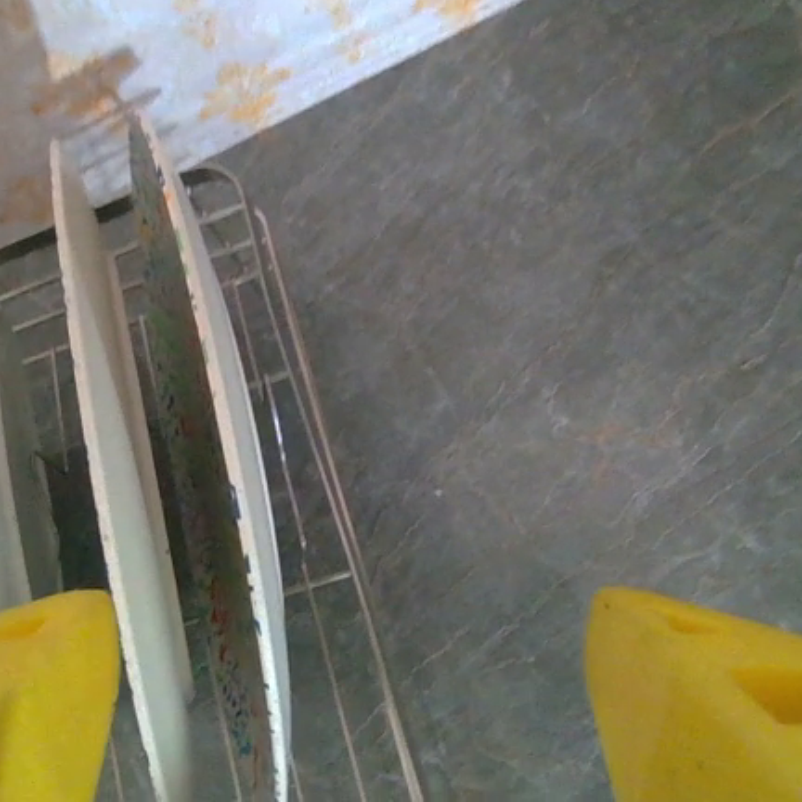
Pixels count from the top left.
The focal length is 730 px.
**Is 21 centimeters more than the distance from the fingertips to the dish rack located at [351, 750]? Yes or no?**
no

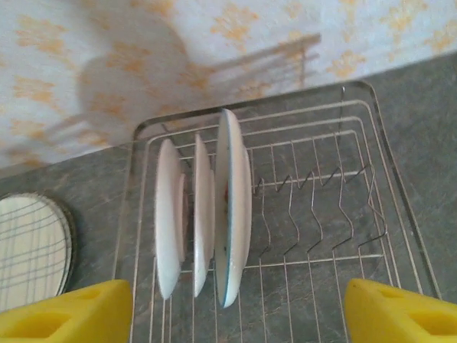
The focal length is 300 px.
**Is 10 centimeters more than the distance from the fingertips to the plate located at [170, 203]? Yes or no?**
no

